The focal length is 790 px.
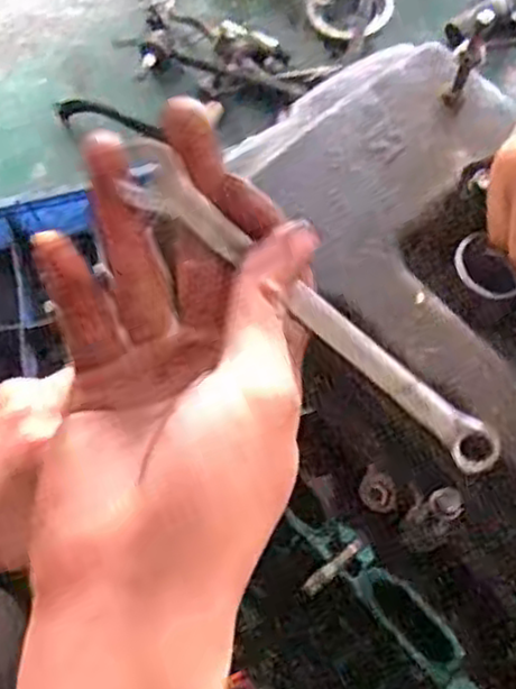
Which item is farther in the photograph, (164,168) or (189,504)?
(164,168)

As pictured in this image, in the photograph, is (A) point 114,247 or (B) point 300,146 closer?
(A) point 114,247

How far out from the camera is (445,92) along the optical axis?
1.251ft

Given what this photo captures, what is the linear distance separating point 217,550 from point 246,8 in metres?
1.14

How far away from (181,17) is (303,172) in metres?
0.88

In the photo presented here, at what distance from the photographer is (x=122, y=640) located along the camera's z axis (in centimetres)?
20.9

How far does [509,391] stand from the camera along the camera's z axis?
33.0cm

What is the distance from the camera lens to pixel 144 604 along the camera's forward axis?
209 mm

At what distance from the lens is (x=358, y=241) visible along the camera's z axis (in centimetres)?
35.5

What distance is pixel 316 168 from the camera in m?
0.37

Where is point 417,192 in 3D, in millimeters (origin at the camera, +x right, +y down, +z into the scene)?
(73, -70, 361)

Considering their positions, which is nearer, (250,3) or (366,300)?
(366,300)

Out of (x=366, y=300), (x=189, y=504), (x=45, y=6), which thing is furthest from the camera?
(x=45, y=6)

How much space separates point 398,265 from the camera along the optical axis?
34.8cm

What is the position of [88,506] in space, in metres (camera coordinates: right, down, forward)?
(-0.048, 0.046, 0.226)

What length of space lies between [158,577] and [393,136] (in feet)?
0.81

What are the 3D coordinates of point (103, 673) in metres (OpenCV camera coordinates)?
(-0.040, 0.086, 0.208)

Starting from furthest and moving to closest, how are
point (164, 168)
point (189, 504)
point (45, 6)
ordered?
point (45, 6), point (164, 168), point (189, 504)

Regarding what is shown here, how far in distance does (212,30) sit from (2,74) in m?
0.32

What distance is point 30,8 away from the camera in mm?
1196

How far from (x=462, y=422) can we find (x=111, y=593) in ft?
0.42

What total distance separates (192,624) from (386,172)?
23.1 centimetres

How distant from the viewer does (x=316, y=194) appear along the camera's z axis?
0.36 meters
